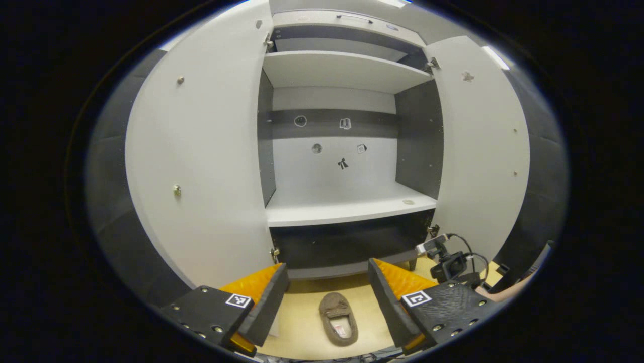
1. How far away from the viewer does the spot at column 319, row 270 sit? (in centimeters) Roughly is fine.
Close to 39 centimeters.
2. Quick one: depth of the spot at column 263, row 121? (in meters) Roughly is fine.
The spot at column 263, row 121 sits about 0.41 meters away.
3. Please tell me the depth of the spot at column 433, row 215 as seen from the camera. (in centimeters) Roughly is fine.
40 centimeters, roughly.
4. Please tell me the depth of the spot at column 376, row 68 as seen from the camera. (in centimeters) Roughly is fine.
It's about 35 centimeters away.
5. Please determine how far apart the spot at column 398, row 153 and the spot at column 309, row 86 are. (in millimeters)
The distance is about 468 millimeters.
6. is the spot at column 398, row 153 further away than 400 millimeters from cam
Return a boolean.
True
